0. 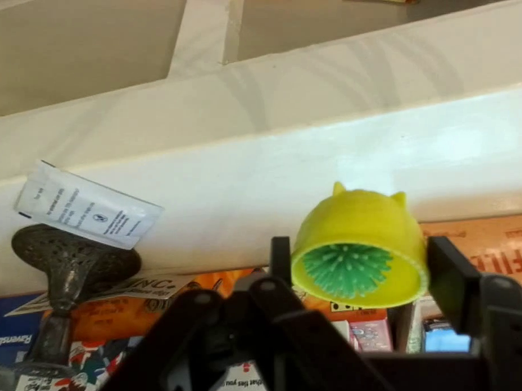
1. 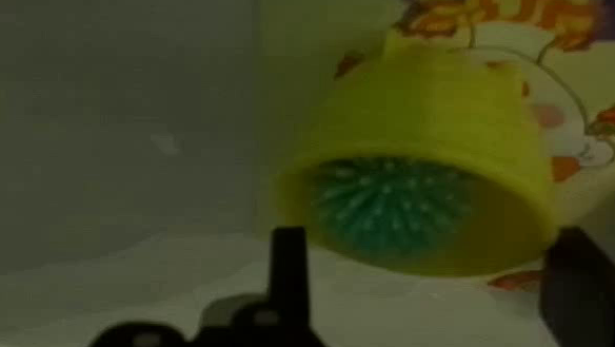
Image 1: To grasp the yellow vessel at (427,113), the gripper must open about 5.2 cm.
